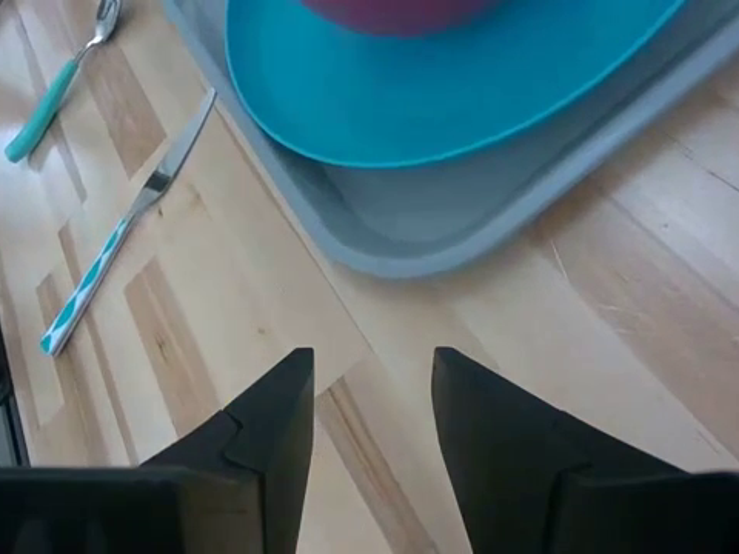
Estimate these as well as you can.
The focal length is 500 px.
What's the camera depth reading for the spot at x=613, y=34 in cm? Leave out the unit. 22.0
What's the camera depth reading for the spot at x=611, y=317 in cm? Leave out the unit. 20.8
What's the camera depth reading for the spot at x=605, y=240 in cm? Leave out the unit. 21.5
